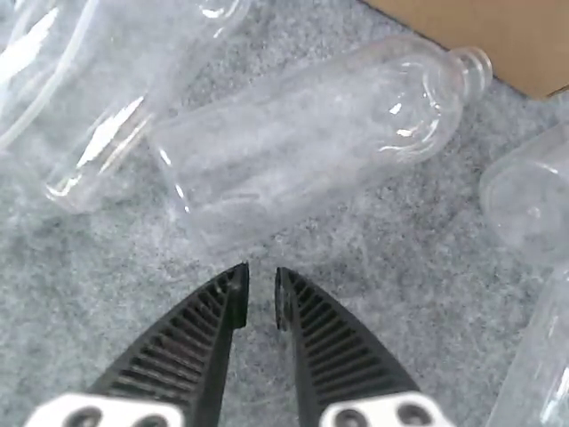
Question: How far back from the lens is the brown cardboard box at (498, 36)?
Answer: approx. 145mm

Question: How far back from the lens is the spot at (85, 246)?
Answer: approx. 131mm

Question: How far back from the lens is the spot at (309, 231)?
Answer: approx. 144mm

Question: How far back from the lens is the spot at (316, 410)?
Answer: approx. 78mm

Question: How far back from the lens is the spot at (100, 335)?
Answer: approx. 129mm

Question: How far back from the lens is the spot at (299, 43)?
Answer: approx. 150mm

